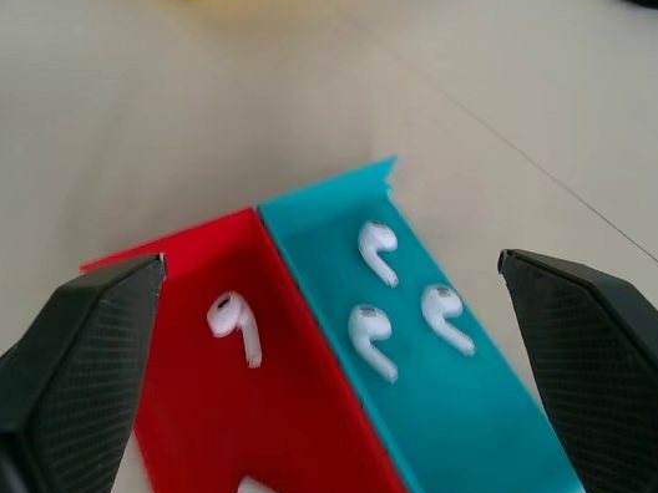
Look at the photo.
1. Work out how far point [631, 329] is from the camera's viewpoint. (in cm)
approximately 6.7 cm
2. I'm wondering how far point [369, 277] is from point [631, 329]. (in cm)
approximately 17.5 cm
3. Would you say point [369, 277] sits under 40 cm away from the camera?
yes
